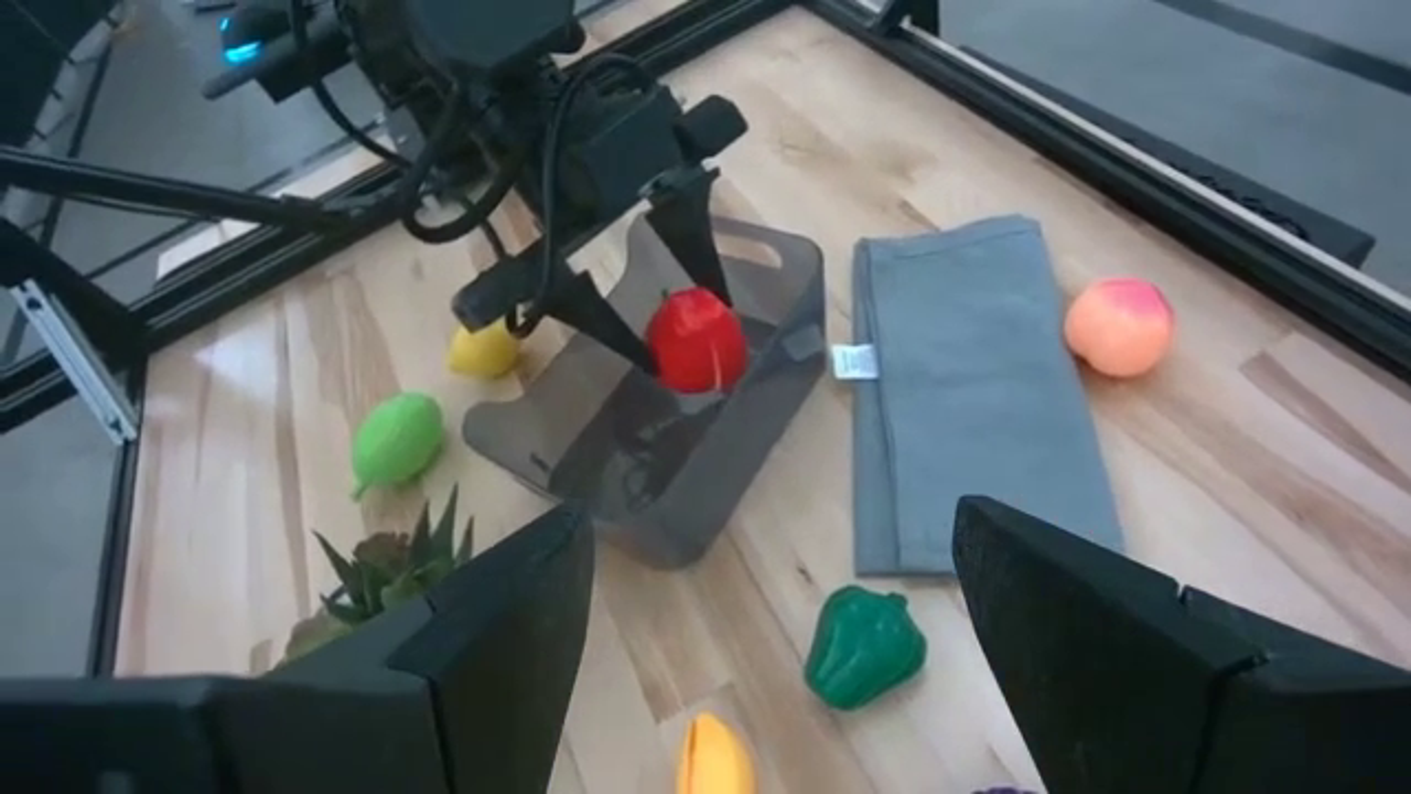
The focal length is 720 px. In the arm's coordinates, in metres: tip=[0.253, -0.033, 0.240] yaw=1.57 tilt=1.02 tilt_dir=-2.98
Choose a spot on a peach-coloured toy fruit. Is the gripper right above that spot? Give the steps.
Peach-coloured toy fruit: at (1118, 327)
Where the gripper would land: (881, 785)
Offset right in the picture ≈ 0.151 m
Offset up in the picture ≈ 0.197 m
Picture right, in the arm's axes = (cos(yaw), sin(yaw)) = (cos(1.57), sin(1.57)) = (0.001, 1.000)
Picture up, in the arm's axes = (-sin(yaw), cos(yaw)) = (-1.000, 0.001)
Move = offset right · picture right + offset up · picture up = 0.151 · (0.001, 1.000) + 0.197 · (-1.000, 0.001) = (-0.197, 0.151) m
Target = tip + move = (0.253, -0.033) + (-0.197, 0.151) = (0.056, 0.118) m
Length of the move = √((-0.197)² + 0.151²) = 0.248 m
Lined up (within 0.02 m)? 0.248 ≥ 0.02, so no
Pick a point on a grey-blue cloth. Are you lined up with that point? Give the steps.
Grey-blue cloth: at (973, 420)
Where the gripper would land: (881, 785)
Offset right in the picture ≈ 0.074 m
Offset up in the picture ≈ 0.172 m
Picture right, in the arm's axes = (cos(yaw), sin(yaw)) = (cos(1.57), sin(1.57)) = (0.001, 1.000)
Picture up, in the arm's axes = (-sin(yaw), cos(yaw)) = (-1.000, 0.001)
Move = offset right · picture right + offset up · picture up = 0.074 · (0.001, 1.000) + 0.172 · (-1.000, 0.001) = (-0.172, 0.074) m
Target = tip + move = (0.253, -0.033) + (-0.172, 0.074) = (0.081, 0.041) m
Length of the move = √((-0.172)² + 0.074²) = 0.187 m
Lined up (within 0.02 m)? 0.187 ≥ 0.02, so no
